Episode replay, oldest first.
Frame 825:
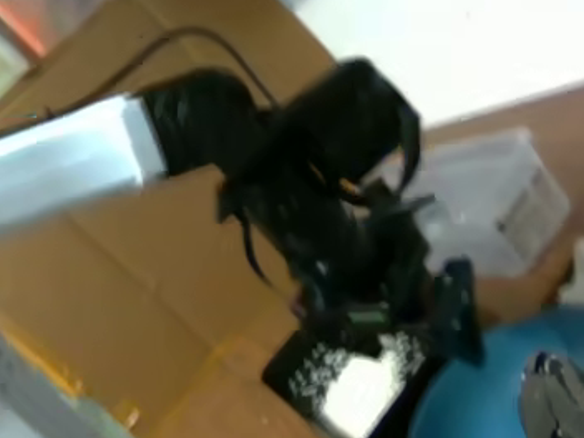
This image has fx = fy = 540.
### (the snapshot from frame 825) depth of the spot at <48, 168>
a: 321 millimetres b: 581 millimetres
a

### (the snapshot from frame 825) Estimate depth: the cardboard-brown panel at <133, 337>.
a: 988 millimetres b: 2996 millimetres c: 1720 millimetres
a

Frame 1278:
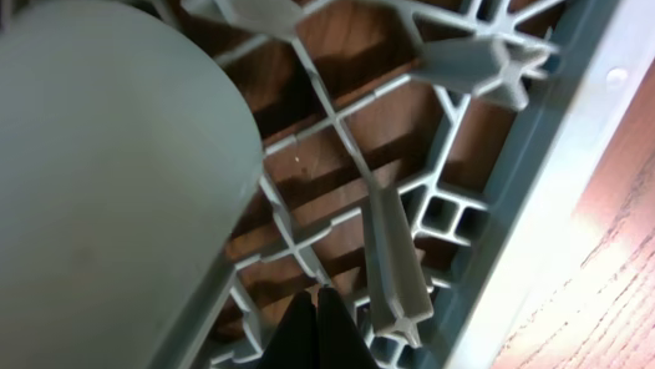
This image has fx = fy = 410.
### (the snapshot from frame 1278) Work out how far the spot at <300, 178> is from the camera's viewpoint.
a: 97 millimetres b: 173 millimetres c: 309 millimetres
b

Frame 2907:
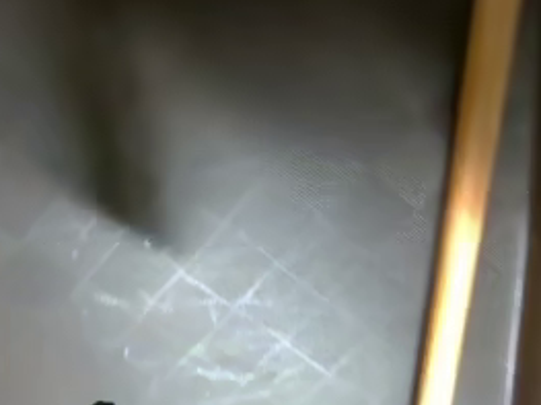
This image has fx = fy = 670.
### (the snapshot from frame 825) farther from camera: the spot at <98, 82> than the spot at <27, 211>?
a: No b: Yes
b

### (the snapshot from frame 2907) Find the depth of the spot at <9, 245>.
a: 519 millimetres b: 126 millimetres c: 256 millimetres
b

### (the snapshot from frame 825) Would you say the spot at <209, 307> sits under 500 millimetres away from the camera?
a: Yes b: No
b

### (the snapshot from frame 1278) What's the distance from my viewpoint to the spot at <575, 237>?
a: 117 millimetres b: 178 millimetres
b

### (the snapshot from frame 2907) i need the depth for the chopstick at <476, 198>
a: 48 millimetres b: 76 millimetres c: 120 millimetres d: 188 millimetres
c

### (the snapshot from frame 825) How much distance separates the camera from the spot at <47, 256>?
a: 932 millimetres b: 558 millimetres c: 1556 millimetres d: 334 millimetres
a

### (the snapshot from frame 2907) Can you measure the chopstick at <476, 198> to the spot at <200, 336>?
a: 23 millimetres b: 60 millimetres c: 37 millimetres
b

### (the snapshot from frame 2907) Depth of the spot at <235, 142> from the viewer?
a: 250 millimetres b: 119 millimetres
b

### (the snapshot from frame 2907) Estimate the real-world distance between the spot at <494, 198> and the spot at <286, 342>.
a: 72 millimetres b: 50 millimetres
b

